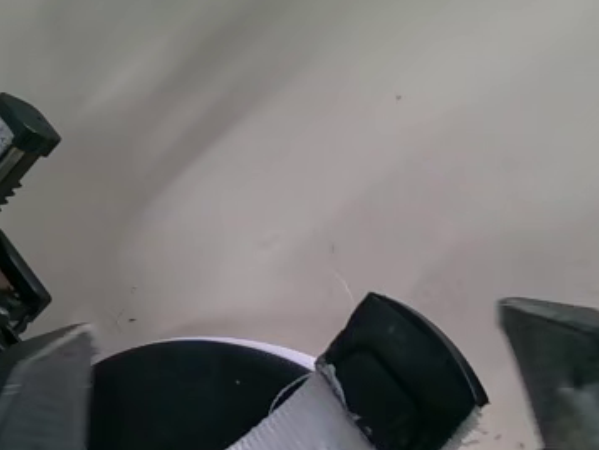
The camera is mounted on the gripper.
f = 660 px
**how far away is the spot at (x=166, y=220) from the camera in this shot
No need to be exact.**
19 centimetres

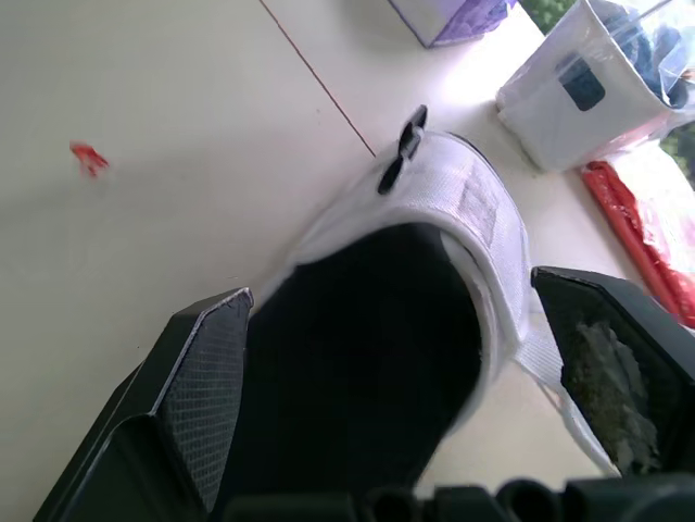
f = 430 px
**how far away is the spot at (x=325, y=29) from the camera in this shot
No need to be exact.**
28 centimetres

